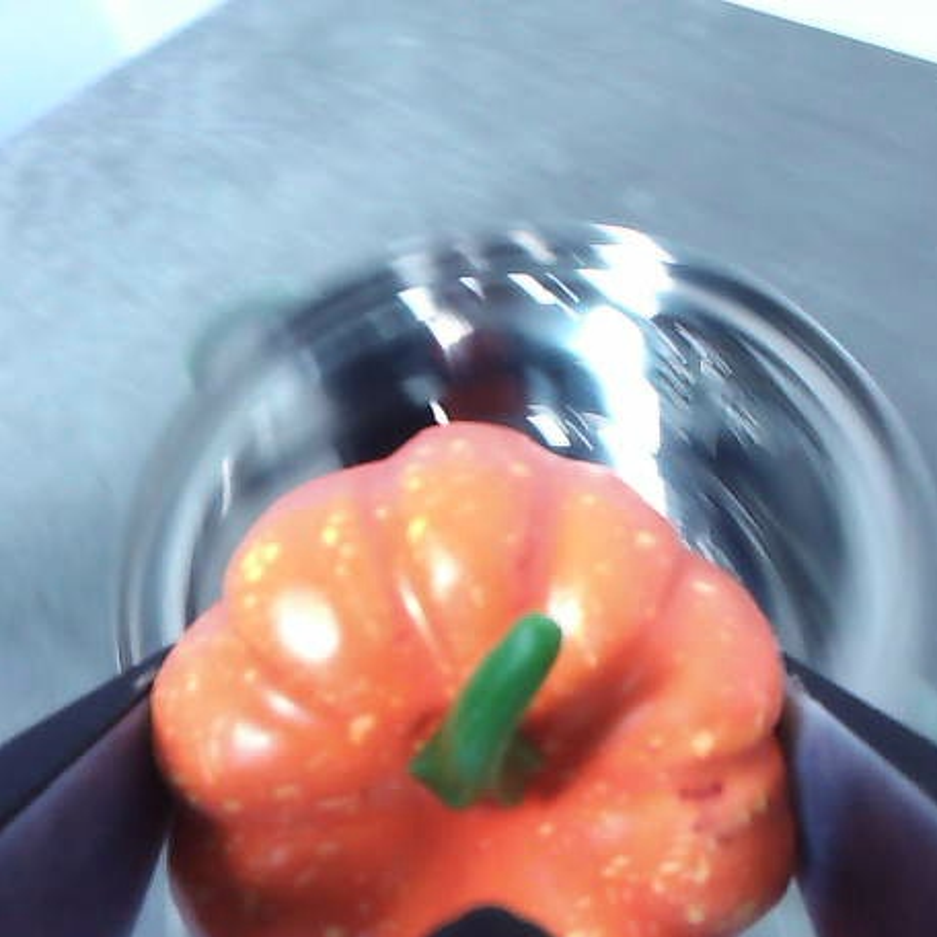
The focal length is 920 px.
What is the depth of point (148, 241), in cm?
59.9
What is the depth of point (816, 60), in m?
0.600
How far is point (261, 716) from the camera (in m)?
0.089
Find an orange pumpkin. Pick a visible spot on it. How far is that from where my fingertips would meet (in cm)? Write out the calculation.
Where the fingertips would meet: pixel (473, 668), depth ≈ 13.4 cm
Orange pumpkin: pixel (479, 761), depth ≈ 8.3 cm
Forward = object depth − fingertip depth = 8.3 − 13.4 = -5.1 cm
Right of the fingertips ≈ 0.1 cm
Down from the fingertips ≈ -0.2 cm
Distance = √(forward² + right² + down²) = √((-5.1)² + 0.1² + (-0.2)²) = 5.1 cm
